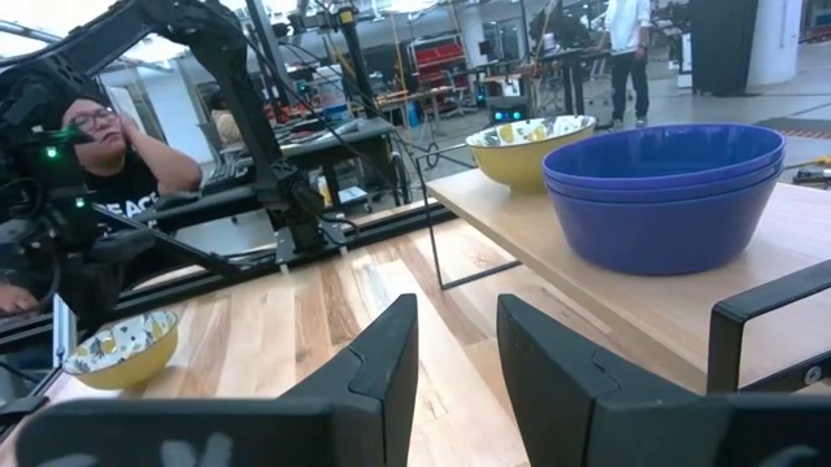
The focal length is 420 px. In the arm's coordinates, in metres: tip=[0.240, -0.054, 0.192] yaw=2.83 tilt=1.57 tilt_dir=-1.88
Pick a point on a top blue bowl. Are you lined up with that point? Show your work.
Top blue bowl: pixel (670, 156)
Spot straight below the gripper: below the picture
Error right in the picture ≈ 0.155 m
Error up in the picture ≈ 0.183 m
Picture right, in the arm's axes = (cos(yaw), sin(yaw)) = (cos(2.83), sin(2.83)) = (-0.952, 0.307)
Picture up, in the arm's axes = (-sin(yaw), cos(yaw)) = (-0.307, -0.952)
Move = error right · picture right + error up · picture up = 0.155 · (-0.952, 0.307) + 0.183 · (-0.307, -0.952) = (-0.204, -0.127) m
Goal = tip + move = (0.240, -0.054) + (-0.204, -0.127) = (0.036, -0.181) m
Length of the move = √((-0.204)² + (-0.127)²) = 0.240 m
Lined up (within 0.02 m)? 0.240 ≥ 0.02, so no
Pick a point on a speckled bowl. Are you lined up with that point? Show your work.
Speckled bowl: pixel (512, 147)
Spot straight below the gripper: below the picture
Error right in the picture ≈ 0.067 m
Error up in the picture ≈ 0.259 m
Picture right, in the arm's axes = (cos(yaw), sin(yaw)) = (cos(2.83), sin(2.83)) = (-0.952, 0.307)
Picture up, in the arm's axes = (-sin(yaw), cos(yaw)) = (-0.307, -0.952)
Move = error right · picture right + error up · picture up = 0.067 · (-0.952, 0.307) + 0.259 · (-0.307, -0.952) = (-0.143, -0.226) m
Goal = tip + move = (0.240, -0.054) + (-0.143, -0.226) = (0.097, -0.280) m
Length of the move = √((-0.143)² + (-0.226)²) = 0.267 m
Lined up (within 0.02 m)? 0.267 ≥ 0.02, so no
